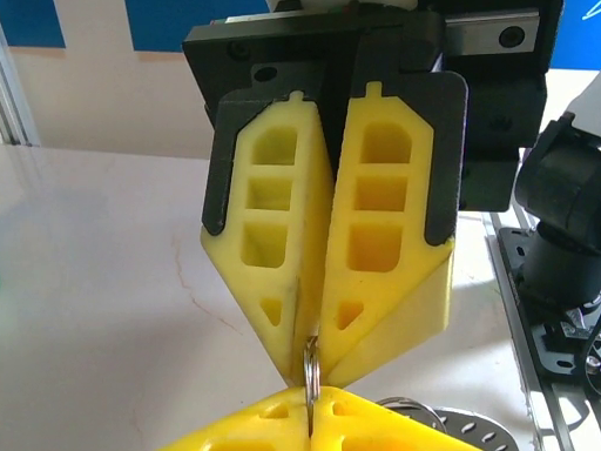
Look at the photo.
**Question:** Does the point at x=113, y=33 lie beyond 0.29 meters of the camera?
A) No
B) Yes
**Answer:** B)

**Question:** depth of the point at x=491, y=193
A) 0.074 meters
B) 0.037 meters
C) 0.147 meters
**Answer:** C)

**Question:** How big is the depth gap between the point at x=41, y=188 and the point at x=573, y=224?
A) 0.150 meters
B) 0.266 meters
**Answer:** B)

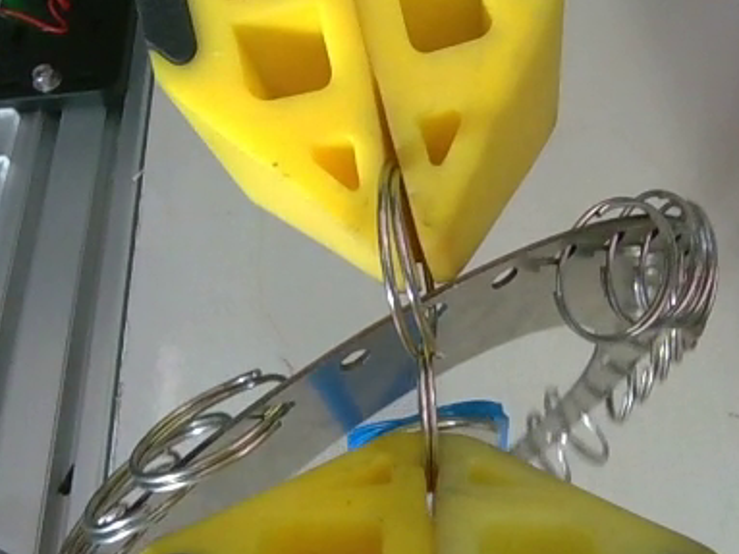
**Question:** Does the point at x=730, y=371 lie beyond 0.15 meters of the camera?
A) No
B) Yes
**Answer:** B)

**Question:** depth of the point at x=496, y=477
A) 0.038 meters
B) 0.082 meters
C) 0.056 meters
D) 0.026 meters
**Answer:** B)

